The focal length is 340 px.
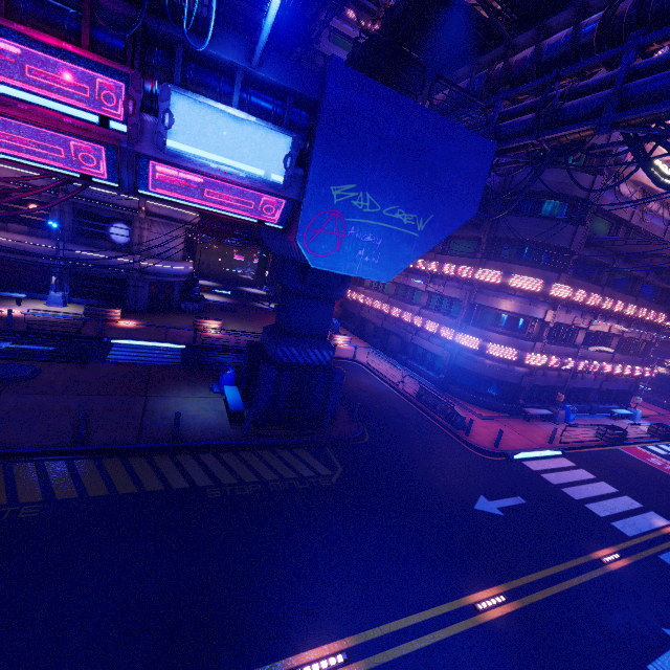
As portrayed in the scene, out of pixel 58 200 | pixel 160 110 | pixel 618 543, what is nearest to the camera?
pixel 160 110

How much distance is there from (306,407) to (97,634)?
402 inches

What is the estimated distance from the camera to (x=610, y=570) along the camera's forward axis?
11336 mm

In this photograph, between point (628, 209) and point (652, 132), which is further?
point (628, 209)

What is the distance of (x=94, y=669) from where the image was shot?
6035 mm

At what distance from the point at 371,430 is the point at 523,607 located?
29.8ft

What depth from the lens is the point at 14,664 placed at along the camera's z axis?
587cm

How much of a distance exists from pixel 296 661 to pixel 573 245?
24707mm

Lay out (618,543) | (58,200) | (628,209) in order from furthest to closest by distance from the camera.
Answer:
(628,209), (618,543), (58,200)

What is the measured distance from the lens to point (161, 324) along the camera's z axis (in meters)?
26.4

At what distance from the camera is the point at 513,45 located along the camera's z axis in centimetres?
1467

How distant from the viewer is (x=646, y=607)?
10.1 meters

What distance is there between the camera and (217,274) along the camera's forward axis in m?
65.8

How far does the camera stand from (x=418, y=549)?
34.0 ft

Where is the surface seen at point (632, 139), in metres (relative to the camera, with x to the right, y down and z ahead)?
(9.96, -6.53, 11.20)

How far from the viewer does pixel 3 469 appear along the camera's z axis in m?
9.83

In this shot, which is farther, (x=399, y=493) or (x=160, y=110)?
(x=399, y=493)

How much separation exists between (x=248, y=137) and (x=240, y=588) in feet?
38.6

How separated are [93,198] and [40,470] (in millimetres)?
21954

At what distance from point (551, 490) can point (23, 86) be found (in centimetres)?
2270

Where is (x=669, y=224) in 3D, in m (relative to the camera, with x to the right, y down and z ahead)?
(25.07, -8.28, 25.11)

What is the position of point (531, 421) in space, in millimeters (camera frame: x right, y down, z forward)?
(13742, 6047, 23453)

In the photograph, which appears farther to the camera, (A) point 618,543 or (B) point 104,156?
(A) point 618,543
